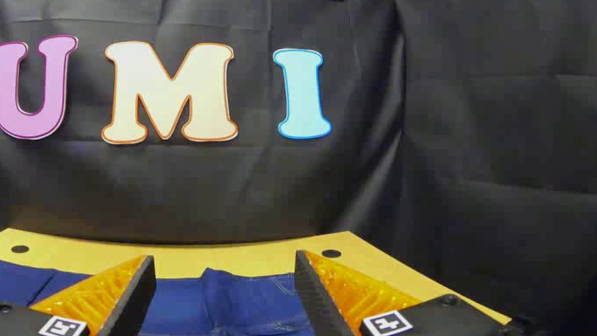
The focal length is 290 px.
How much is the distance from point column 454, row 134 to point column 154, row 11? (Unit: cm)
109.2 centimeters
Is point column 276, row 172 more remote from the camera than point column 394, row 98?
no
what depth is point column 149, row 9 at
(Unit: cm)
59.8 centimeters
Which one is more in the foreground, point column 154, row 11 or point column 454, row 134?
point column 154, row 11
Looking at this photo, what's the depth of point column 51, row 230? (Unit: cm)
57.7 centimeters
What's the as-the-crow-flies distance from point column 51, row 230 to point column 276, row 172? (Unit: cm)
72.6 centimeters
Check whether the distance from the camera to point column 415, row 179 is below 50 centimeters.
no
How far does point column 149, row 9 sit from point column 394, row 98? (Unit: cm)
93.5 centimeters
